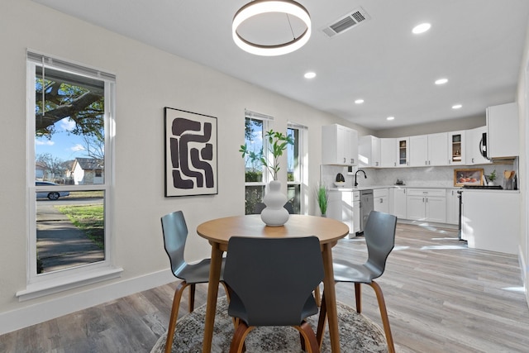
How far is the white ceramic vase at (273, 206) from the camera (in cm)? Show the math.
Edges: (275, 180), (275, 226)
Real size ≈ 32.6 cm
Apparent size = 226 - 180 = 46 px
Focal length ≈ 260 px
Distance from the camera = focal length × real size / apparent size = 260 × 32.6 / 46 = 184.3 cm
